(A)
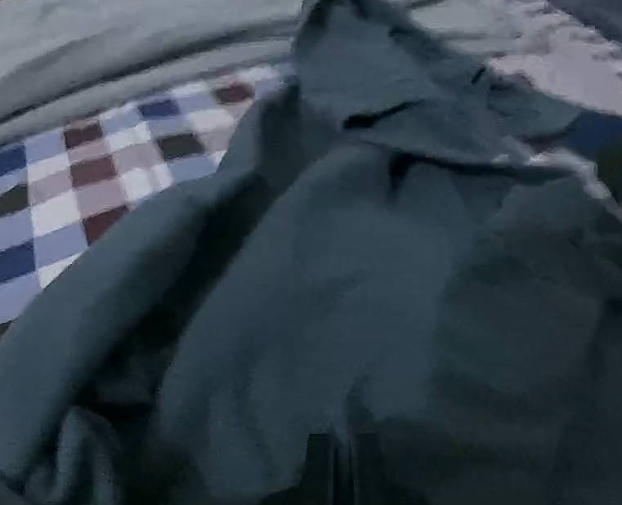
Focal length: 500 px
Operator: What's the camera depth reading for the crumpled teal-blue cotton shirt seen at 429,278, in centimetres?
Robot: 17.8
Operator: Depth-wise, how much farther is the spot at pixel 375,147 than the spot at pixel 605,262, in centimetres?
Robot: 4.5
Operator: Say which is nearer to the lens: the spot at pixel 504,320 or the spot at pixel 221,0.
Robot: spot at pixel 504,320
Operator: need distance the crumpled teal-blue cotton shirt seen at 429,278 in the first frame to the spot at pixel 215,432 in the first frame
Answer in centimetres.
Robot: 9.3
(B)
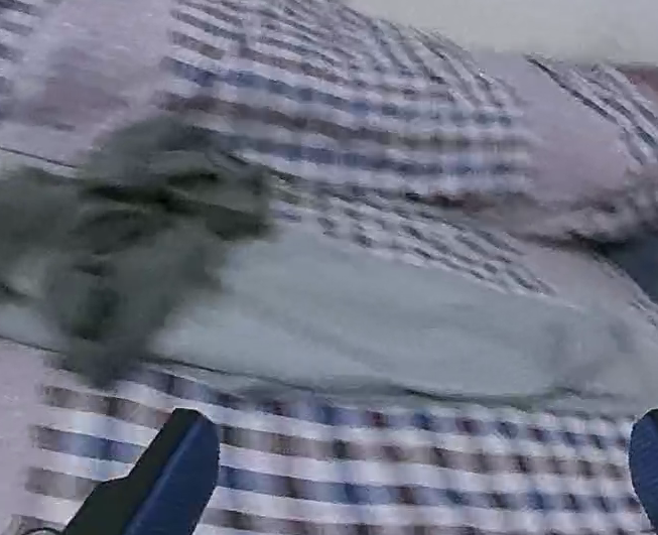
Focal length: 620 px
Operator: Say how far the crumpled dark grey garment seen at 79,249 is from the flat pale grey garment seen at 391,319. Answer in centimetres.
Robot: 36.6
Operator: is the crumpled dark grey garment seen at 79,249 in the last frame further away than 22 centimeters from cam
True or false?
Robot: True.
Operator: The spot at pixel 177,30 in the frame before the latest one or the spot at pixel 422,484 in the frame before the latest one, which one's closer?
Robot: spot at pixel 422,484 in the frame before the latest one
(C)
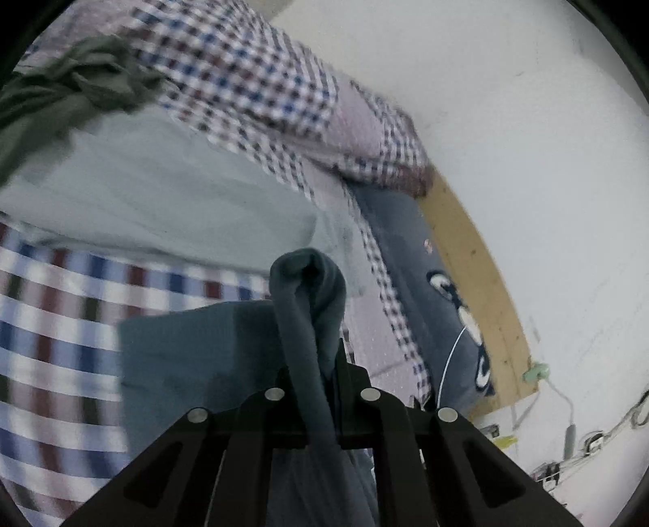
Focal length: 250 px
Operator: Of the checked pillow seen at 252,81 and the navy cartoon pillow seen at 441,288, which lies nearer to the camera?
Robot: checked pillow
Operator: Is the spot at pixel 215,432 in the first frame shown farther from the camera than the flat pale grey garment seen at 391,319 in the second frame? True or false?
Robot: False.
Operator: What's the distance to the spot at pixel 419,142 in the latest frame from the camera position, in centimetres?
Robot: 92.2
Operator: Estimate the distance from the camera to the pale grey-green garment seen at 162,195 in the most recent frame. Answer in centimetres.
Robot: 26.1
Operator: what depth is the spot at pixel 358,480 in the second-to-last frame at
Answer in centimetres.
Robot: 51.1
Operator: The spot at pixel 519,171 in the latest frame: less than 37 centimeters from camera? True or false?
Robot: False.
